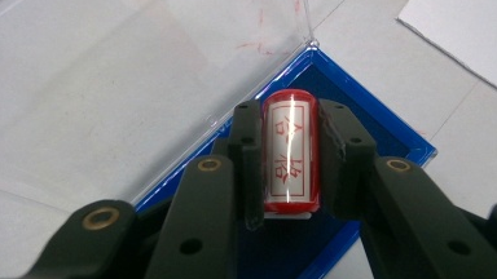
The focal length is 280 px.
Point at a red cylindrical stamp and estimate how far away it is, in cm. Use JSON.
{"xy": [290, 131], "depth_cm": 10.5}
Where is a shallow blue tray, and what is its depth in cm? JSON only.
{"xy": [293, 251], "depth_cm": 12.6}
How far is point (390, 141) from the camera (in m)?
0.138
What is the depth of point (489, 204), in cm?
14.5
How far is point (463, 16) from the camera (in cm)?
16.7
